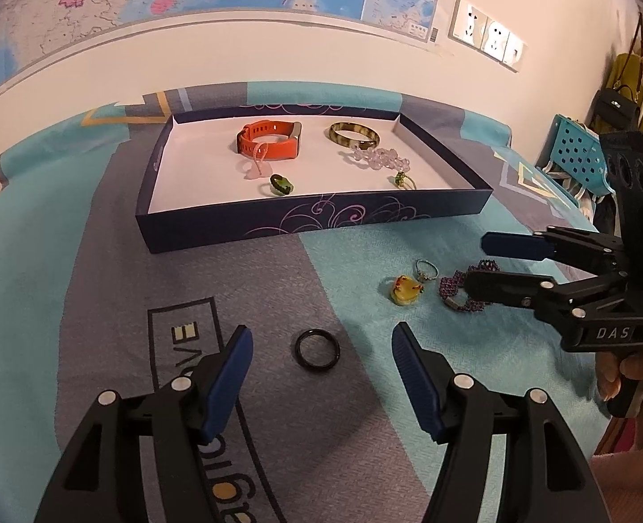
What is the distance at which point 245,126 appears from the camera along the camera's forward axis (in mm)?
247

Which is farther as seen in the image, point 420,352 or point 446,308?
point 446,308

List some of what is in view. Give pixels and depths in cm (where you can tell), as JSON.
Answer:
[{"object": "mottled green-gold bangle", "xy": [354, 134]}, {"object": "white floor", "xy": [326, 177], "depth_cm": 23.5}, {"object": "orange watch-style band", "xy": [273, 147]}, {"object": "plain black ring", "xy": [318, 351]}]

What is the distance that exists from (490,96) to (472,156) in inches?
10.63

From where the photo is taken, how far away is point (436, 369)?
0.266 ft

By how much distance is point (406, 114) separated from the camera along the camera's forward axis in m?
0.410

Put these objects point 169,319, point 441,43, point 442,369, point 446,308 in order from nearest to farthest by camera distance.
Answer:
point 442,369 → point 169,319 → point 446,308 → point 441,43

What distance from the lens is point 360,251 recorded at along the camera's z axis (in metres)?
0.183

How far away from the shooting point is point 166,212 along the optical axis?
0.443ft

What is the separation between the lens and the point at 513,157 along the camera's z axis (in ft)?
1.397

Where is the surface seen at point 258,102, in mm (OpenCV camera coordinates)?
(-86, -215, 319)

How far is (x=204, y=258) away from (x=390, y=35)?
425mm

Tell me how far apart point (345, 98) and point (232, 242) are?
1.022 ft

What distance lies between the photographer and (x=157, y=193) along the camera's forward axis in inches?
7.36

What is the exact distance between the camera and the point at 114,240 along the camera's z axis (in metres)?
0.154

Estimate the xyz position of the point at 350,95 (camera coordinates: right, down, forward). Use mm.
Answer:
(44, -250, 357)

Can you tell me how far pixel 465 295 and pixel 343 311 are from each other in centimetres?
9.0

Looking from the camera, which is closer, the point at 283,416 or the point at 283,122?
the point at 283,416
